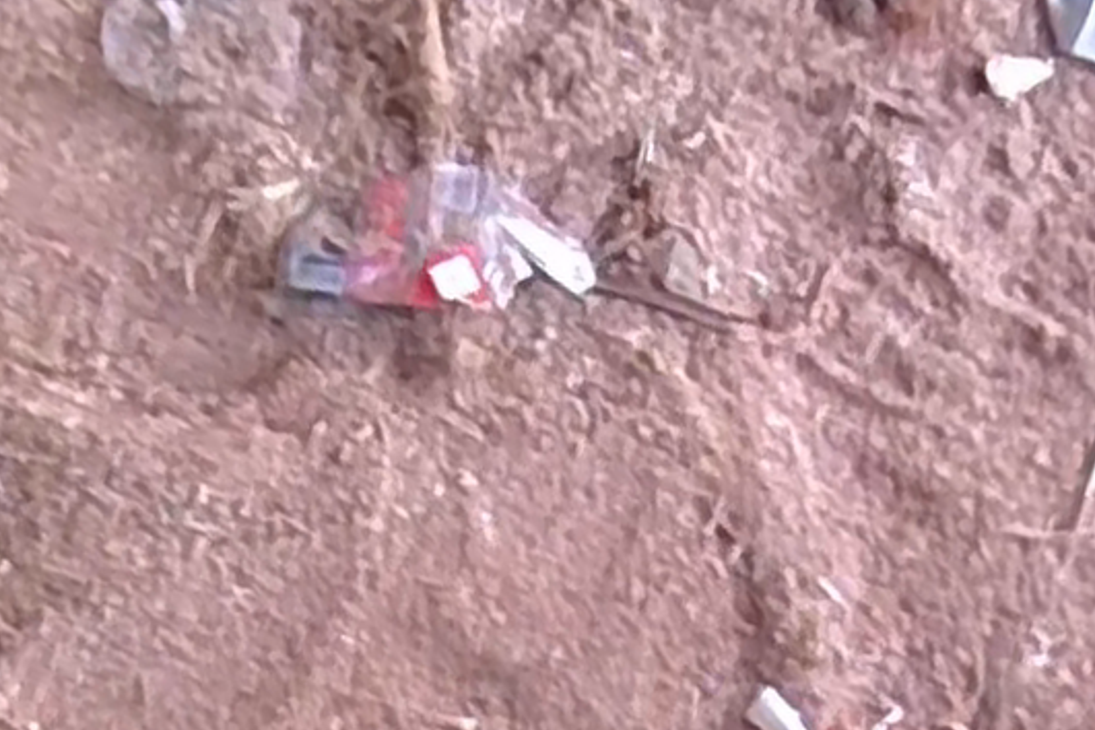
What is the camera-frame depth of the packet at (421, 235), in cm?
71.7
